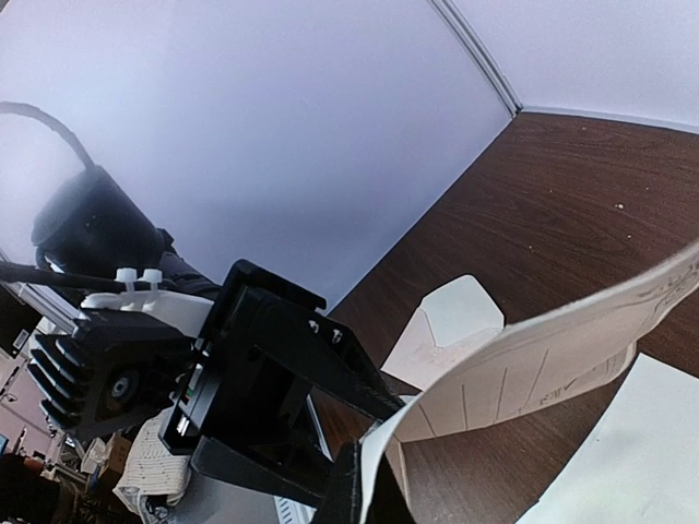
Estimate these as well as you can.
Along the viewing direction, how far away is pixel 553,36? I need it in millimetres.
490 millimetres

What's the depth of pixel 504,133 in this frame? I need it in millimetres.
703 millimetres

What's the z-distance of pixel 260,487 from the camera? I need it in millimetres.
128 millimetres

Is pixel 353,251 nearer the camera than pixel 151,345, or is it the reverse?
Pixel 151,345

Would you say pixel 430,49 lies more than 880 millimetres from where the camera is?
No

